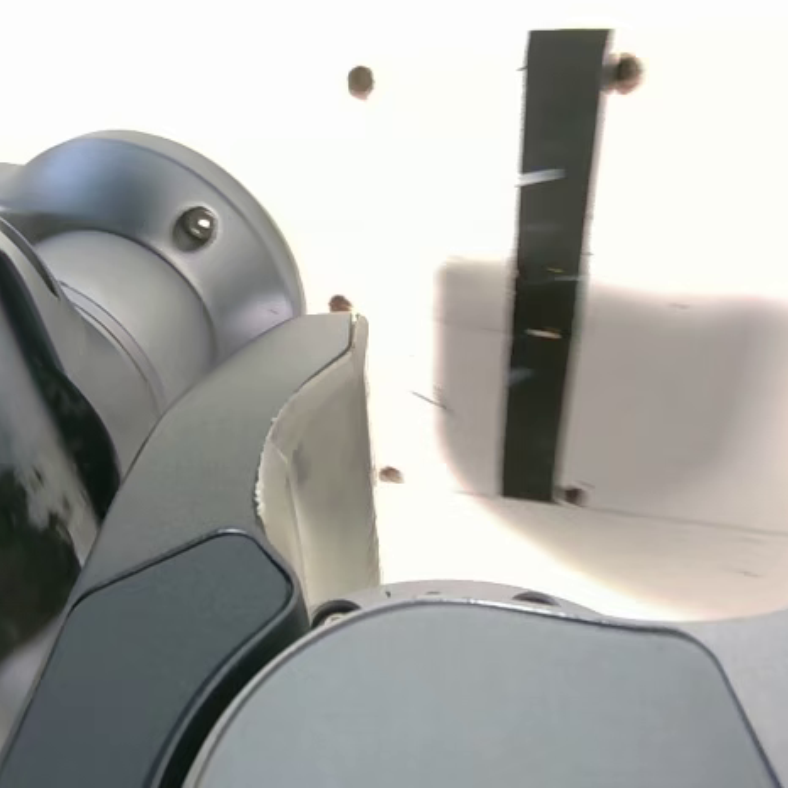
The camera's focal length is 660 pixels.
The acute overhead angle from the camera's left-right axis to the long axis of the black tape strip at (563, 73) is 87°.
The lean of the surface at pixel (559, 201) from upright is 90°.
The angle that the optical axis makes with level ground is 52°.
